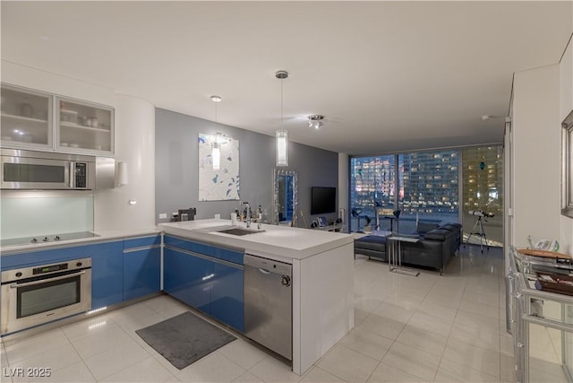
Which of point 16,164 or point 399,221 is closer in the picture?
point 16,164

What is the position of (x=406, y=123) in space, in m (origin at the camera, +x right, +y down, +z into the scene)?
(2.14, -1.22, 4.75)

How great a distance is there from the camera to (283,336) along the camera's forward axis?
7.11ft

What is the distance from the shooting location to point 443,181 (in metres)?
7.52

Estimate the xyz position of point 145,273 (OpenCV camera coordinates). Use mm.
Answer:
(-1777, 1027, 3350)

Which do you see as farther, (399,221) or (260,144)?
(399,221)

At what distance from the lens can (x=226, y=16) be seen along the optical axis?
1.86 m

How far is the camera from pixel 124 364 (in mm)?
2197

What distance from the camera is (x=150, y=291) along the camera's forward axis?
3.41m

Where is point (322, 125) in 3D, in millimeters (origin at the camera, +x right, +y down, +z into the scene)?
(667, -1218, 4887)

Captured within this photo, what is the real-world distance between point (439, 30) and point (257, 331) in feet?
9.37

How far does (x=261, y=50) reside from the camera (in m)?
2.30

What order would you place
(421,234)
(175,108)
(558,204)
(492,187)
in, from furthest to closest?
(492,187) → (421,234) → (175,108) → (558,204)

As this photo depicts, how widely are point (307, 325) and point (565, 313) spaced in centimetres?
197

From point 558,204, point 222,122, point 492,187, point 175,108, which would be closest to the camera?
point 558,204

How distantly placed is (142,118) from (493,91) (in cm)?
450

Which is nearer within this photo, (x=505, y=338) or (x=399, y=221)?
(x=505, y=338)

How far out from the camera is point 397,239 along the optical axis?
4.72 m

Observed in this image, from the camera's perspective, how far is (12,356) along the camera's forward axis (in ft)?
7.52

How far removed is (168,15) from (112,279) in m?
2.79

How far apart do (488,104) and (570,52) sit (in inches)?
65.1

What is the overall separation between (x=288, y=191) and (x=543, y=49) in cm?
465

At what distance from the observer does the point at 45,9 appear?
1.80 meters
